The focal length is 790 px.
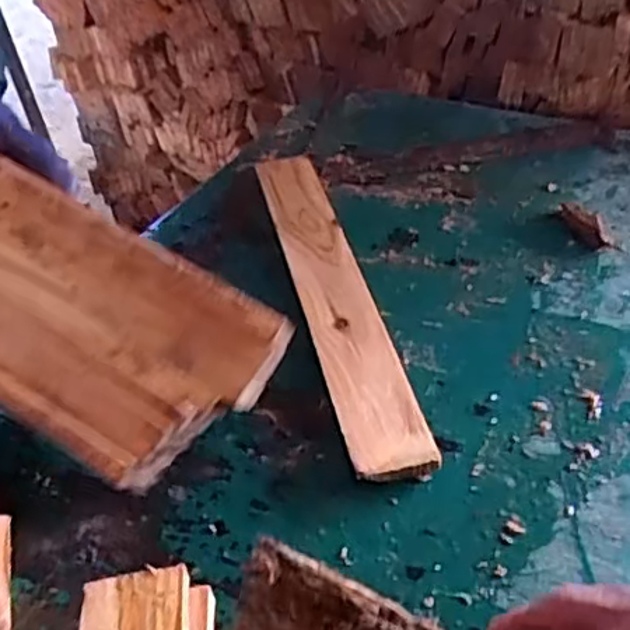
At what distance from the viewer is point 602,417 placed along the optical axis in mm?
694

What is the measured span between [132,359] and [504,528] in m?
0.33

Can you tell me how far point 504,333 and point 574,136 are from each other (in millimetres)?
367

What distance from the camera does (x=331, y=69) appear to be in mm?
1343

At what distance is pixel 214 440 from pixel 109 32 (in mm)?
1126

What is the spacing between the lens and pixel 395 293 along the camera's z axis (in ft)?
2.77

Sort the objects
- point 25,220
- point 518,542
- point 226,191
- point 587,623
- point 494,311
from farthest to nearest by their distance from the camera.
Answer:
point 226,191, point 494,311, point 25,220, point 518,542, point 587,623

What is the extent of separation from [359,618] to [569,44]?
0.87m

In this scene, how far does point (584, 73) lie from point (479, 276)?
418 millimetres

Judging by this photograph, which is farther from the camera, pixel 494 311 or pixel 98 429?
pixel 494 311

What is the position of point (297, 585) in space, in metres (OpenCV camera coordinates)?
(-0.010, 0.157, 0.459)

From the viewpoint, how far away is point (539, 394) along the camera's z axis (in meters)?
0.72

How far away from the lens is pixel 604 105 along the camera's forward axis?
1.09 meters

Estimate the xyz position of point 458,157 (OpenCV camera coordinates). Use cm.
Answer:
(18.5, -20.2, 101.6)

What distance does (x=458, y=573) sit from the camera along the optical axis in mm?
596

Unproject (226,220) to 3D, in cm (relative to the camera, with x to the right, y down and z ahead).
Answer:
(-10.8, -11.5, 97.1)

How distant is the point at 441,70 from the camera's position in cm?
124.8

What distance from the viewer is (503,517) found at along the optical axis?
0.63m

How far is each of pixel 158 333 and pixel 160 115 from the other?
3.660ft

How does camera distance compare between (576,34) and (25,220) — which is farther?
(576,34)

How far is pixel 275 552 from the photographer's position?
458 mm

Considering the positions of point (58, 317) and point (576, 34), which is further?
point (576, 34)

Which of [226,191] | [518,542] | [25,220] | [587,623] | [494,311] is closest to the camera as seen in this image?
[587,623]
